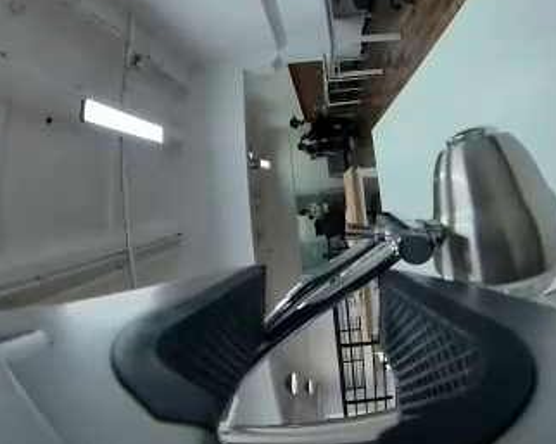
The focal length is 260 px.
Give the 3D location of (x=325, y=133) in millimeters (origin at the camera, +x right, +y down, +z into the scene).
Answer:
(953, -1774, 4984)

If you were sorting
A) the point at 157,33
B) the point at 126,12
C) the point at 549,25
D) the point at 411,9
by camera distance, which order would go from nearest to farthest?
the point at 549,25, the point at 411,9, the point at 126,12, the point at 157,33

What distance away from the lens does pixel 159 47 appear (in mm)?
3077

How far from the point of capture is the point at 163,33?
2842mm

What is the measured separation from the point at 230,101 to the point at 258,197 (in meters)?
1.95

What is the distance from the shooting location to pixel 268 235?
5256mm

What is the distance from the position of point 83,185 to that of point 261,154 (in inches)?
126.63

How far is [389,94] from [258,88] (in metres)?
2.97

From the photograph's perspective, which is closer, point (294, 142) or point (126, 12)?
point (126, 12)

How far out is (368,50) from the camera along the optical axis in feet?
10.79

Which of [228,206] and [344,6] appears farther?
[228,206]

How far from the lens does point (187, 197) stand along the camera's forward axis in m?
4.32

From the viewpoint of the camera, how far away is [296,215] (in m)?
5.14

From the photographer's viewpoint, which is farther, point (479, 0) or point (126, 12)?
point (126, 12)

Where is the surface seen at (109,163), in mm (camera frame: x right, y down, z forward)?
(-2076, -600, 2923)

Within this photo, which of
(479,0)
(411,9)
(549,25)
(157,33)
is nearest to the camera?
(549,25)

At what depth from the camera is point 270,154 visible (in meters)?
5.03

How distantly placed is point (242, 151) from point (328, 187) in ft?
6.49

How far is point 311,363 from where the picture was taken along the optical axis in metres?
5.28

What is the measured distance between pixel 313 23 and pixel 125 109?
280.0 cm

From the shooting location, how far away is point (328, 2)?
1.93 metres

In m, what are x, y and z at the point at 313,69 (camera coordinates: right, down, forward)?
(0.613, -2.837, 4.257)

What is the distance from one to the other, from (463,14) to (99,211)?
352.3cm
